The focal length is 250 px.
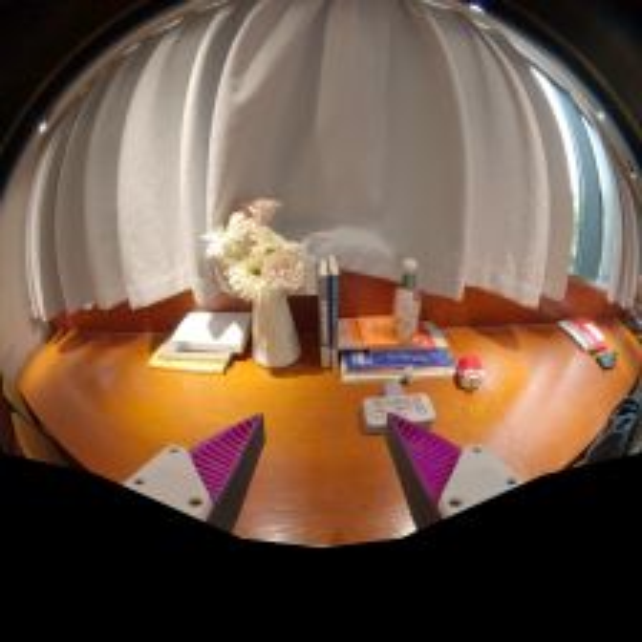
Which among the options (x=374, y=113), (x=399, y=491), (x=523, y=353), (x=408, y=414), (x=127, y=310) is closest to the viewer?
(x=399, y=491)

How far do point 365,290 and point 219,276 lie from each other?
395 mm

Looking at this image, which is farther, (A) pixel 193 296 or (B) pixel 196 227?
(A) pixel 193 296

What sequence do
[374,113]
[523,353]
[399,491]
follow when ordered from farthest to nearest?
[523,353] > [374,113] > [399,491]

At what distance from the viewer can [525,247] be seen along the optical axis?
487 mm

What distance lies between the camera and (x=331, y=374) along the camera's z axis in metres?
0.594

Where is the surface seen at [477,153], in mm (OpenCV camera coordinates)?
(454, -487, 491)

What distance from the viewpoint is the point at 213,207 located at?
466 mm

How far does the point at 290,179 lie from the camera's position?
57.4 cm

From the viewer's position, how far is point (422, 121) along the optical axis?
0.430 metres

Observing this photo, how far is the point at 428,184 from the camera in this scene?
0.509 meters

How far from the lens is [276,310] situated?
1.901 ft

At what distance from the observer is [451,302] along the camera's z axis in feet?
2.323

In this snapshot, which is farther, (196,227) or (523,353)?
(523,353)

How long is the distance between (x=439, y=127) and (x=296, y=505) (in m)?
0.819

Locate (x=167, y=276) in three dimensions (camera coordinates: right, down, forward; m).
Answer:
(-0.448, -0.127, 0.623)

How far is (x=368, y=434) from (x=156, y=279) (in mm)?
671

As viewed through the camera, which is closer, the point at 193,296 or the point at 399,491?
the point at 399,491

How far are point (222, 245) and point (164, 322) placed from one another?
0.514 meters

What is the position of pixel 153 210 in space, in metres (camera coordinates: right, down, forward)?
(-0.463, -0.302, 0.522)

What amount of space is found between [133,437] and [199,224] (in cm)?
50.8

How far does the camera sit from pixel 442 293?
0.575m

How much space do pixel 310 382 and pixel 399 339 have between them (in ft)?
0.797
